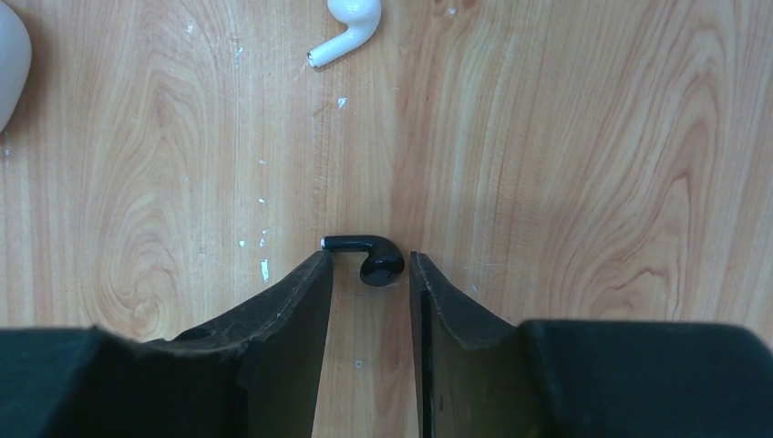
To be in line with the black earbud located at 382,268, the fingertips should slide 0.2 inches right.
